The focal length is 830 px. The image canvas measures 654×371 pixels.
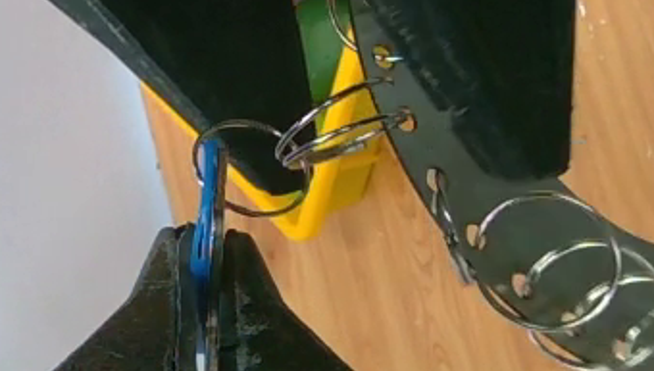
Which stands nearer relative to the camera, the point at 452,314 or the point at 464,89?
the point at 464,89

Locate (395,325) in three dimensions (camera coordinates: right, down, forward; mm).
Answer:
(46, 98, 602)

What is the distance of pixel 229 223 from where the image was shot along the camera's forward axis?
736 mm

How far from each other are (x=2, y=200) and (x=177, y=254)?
68.6cm

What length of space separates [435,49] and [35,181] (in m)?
0.74

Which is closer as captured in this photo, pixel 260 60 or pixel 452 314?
pixel 260 60

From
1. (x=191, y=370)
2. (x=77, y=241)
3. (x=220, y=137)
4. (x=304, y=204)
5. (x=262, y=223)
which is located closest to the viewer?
(x=191, y=370)

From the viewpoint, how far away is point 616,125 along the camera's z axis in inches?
17.37

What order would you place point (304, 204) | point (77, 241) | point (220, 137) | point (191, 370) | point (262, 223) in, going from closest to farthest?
point (191, 370), point (220, 137), point (304, 204), point (262, 223), point (77, 241)

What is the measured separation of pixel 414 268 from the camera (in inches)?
22.67

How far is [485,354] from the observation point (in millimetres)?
543

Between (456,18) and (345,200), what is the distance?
49.4 centimetres

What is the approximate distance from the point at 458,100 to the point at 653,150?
0.36 meters

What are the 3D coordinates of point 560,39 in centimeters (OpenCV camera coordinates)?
(2.9, -1.9, 10.9)

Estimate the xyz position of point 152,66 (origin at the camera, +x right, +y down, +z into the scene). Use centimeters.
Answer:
(-2.8, -1.9, 12.8)

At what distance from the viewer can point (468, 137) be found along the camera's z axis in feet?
0.35

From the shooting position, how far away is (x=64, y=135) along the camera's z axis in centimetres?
79.8

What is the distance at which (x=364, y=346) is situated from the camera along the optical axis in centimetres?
63.3

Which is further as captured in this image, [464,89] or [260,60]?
[260,60]

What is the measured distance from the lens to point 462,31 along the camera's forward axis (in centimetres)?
9.6

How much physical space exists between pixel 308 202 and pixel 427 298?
10.4 centimetres

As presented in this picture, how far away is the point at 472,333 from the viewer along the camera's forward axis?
54.6 centimetres
